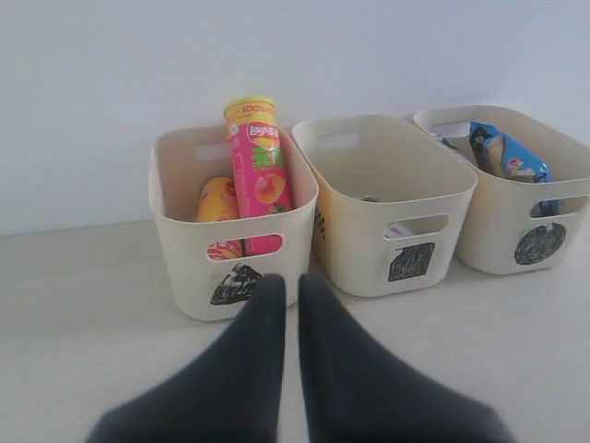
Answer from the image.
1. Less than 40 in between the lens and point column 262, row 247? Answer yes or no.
Yes
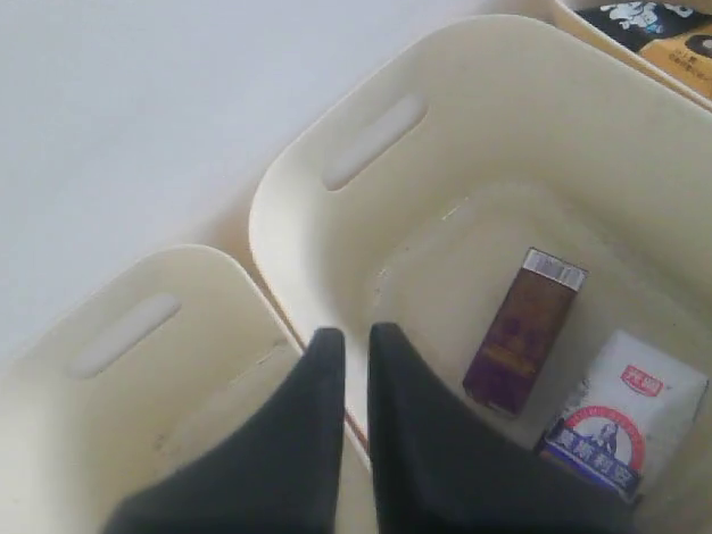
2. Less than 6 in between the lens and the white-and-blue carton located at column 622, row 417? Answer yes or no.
No
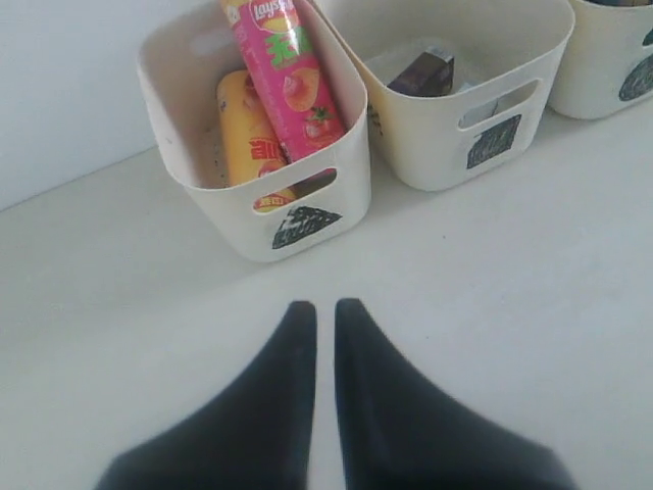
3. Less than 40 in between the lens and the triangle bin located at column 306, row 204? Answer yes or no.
Yes
